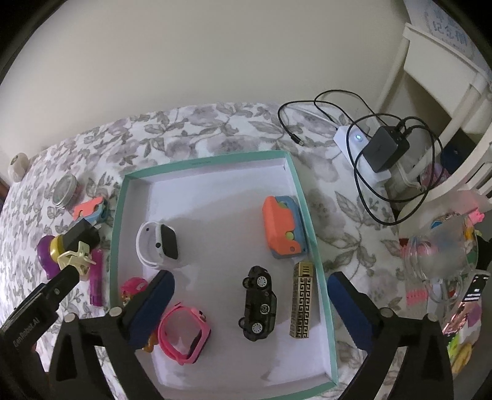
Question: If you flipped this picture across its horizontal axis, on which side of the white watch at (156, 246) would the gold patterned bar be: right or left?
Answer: Right

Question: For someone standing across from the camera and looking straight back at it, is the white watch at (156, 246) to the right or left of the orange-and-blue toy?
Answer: Right

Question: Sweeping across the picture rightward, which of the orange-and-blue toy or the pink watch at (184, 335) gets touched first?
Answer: The pink watch

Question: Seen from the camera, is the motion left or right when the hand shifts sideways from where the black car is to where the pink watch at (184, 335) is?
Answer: Left

